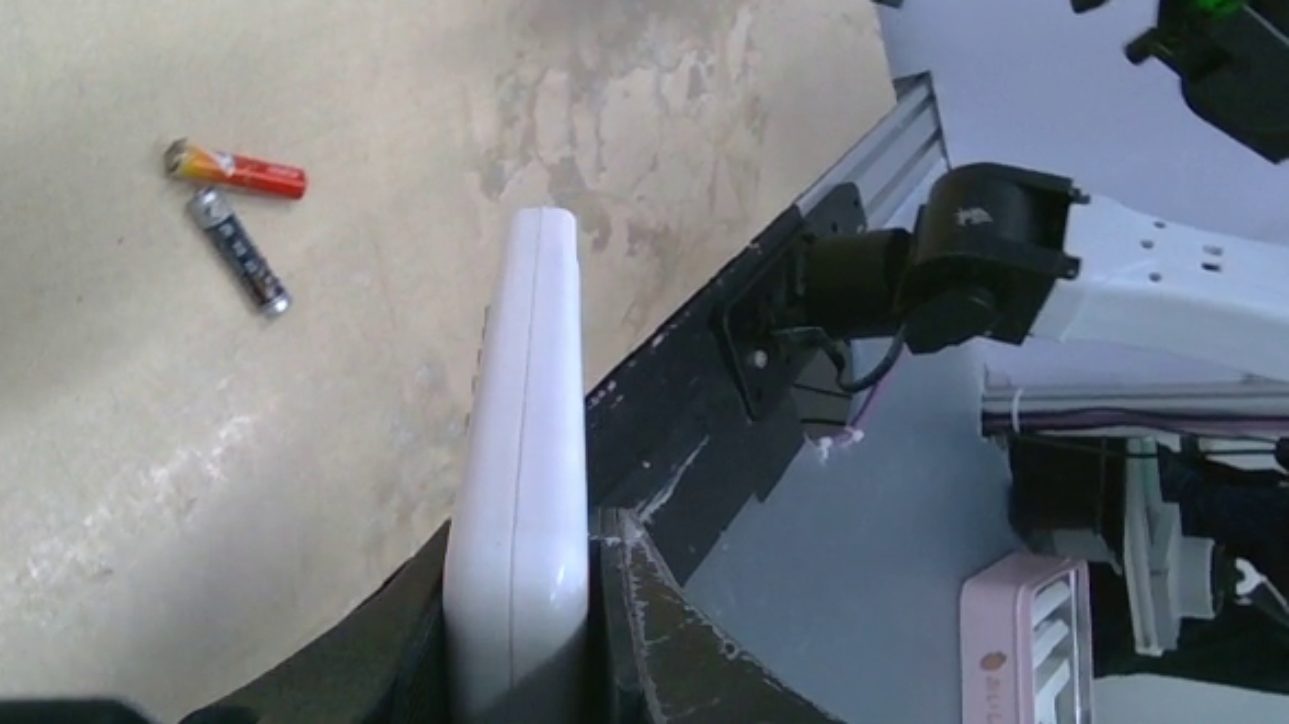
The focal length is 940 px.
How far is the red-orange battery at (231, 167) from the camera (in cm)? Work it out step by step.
Real span: about 4.2 cm
Edge pixels: (165, 156), (305, 181)
Span in pixels = sqrt((305 - 165)^2 + (181 - 156)^2) = 142 px
Depth = focal length * real span / span in pixels = 940 * 4.2 / 142 = 27.8 cm
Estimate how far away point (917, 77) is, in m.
0.765
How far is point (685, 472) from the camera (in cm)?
47.1
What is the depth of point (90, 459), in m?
0.256
